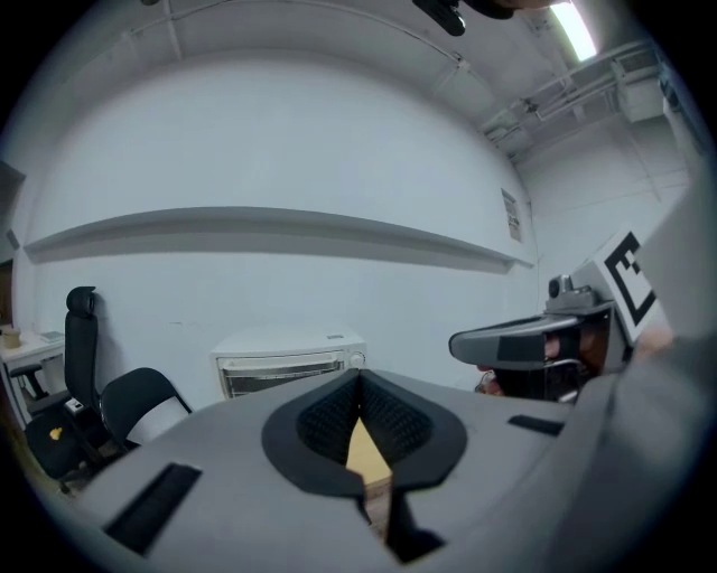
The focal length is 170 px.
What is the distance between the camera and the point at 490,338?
108mm

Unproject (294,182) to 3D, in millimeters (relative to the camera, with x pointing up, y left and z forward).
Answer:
(448, 282, 640)

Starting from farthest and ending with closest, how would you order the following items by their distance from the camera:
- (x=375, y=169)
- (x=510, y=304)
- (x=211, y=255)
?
(x=510, y=304), (x=375, y=169), (x=211, y=255)

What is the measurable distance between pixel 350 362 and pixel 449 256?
1111 mm

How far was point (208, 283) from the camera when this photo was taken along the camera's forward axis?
24.78 inches

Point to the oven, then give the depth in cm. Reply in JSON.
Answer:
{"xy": [288, 360], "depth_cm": 38.9}

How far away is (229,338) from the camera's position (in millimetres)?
430

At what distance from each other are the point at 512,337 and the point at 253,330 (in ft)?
2.180

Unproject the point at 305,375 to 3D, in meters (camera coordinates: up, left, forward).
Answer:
(-0.221, 0.133, 0.378)

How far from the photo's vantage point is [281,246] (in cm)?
76.2

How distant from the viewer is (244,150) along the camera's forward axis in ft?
1.827

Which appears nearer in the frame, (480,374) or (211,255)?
(211,255)

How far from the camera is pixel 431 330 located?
42.96 inches

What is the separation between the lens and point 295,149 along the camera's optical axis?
25.34 inches

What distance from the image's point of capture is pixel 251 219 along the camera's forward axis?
689 mm

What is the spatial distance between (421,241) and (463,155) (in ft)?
3.404

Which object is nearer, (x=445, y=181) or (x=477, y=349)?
(x=477, y=349)

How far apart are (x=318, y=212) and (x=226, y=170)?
459 millimetres
